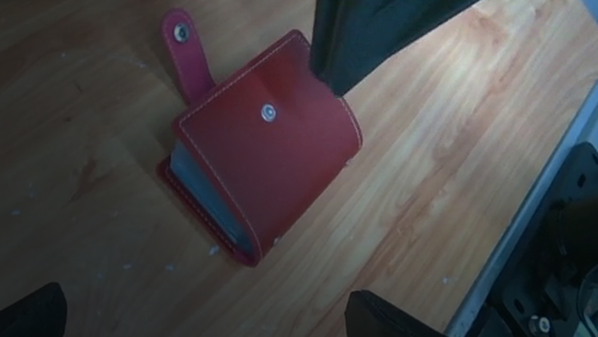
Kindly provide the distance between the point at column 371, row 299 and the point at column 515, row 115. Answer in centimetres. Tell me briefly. Looks like 37.2 cm.
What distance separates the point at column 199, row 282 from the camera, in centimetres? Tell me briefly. 26.6 cm.
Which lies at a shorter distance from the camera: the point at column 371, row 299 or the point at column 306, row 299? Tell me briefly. Closer: the point at column 371, row 299
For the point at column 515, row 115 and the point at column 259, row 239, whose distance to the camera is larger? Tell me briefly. The point at column 515, row 115 is the farther one.
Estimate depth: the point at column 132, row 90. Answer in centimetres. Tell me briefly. The camera is 27.8 cm from the point at column 132, row 90.
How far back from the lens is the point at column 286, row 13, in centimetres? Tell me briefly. About 36.0 cm.
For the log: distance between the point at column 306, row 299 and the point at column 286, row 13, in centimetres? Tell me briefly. About 17.6 cm, straight-line.
